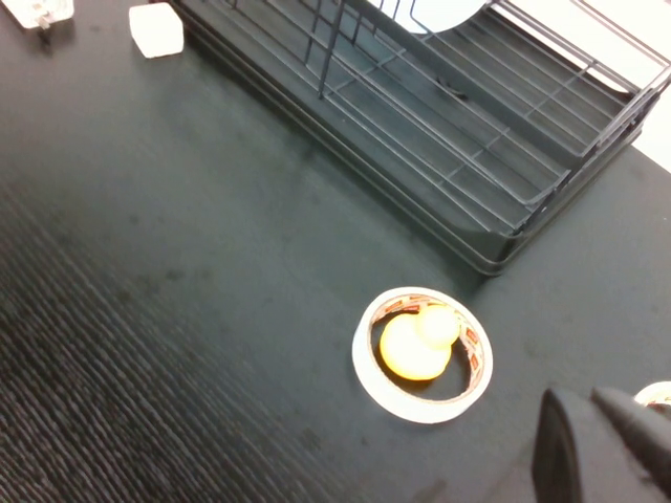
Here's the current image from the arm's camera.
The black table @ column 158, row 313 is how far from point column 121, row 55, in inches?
9.9 in
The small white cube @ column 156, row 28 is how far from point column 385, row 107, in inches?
8.1 in
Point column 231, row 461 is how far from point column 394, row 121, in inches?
12.6 in
